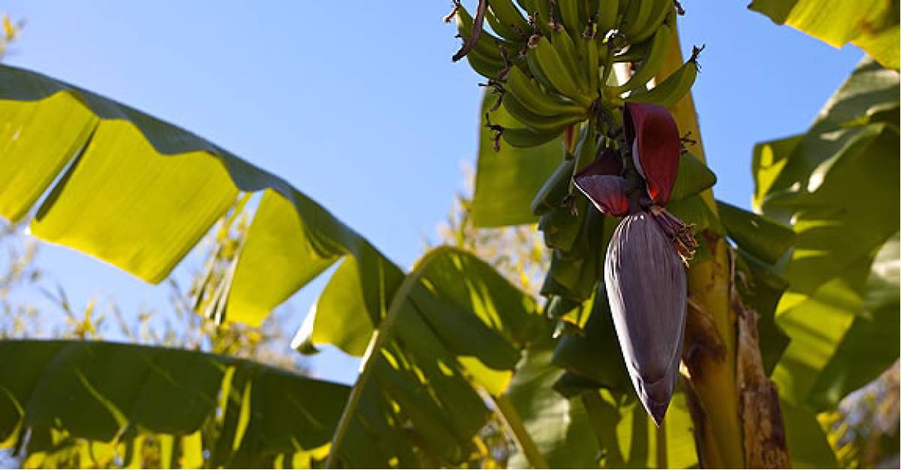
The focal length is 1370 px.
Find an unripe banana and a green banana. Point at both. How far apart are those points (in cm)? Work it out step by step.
Unripe banana: pixel (540, 119), depth ≈ 167.1 cm
Green banana: pixel (537, 96), depth ≈ 163.5 cm
Difference across the image ≈ 2.4 cm
Depth difference = 167.1 − 163.5 = 3.6 cm
Total distance = √(difference across the image² + depth difference²) = √(2.4² + 3.6²) = 4.3 cm
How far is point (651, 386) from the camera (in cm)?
122.7
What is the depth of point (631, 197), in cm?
135.0
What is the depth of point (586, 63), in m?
1.628
